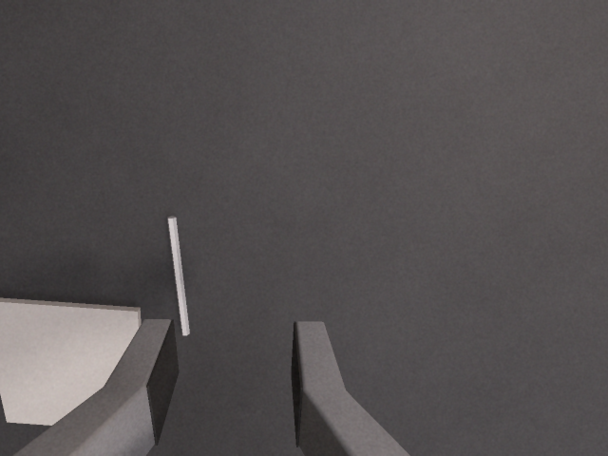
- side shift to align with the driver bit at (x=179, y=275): 4.3cm left.
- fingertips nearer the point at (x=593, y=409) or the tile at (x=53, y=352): The tile at (x=53, y=352).
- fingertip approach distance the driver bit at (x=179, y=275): 9.6cm.
